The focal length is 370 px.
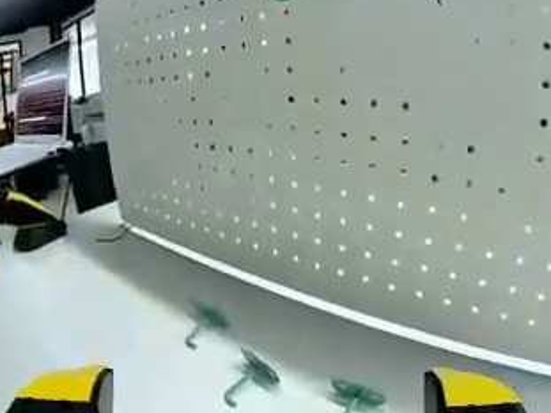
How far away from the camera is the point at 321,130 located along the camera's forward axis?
0.309m

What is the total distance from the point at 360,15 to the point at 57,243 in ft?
1.791

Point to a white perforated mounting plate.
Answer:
[436, 100]

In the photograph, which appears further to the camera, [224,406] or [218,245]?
[218,245]

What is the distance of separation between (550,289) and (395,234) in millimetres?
139

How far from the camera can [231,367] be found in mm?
297

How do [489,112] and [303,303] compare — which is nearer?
[489,112]

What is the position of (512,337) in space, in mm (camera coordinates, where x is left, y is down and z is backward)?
(-199, 110, -255)

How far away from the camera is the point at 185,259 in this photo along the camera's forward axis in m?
0.479

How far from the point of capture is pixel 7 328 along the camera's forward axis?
326 millimetres

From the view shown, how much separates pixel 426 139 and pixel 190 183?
0.278 meters

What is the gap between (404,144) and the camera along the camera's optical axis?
0.269 metres

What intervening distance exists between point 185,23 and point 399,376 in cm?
40.0

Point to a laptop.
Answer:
(38, 144)

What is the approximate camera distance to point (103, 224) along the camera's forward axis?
23.67 inches

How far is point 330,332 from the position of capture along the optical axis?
33.7 centimetres

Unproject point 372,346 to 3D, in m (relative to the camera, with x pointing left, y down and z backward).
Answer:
(-0.088, 0.125, -0.312)

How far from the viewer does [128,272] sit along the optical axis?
453 mm

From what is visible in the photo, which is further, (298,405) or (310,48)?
(310,48)
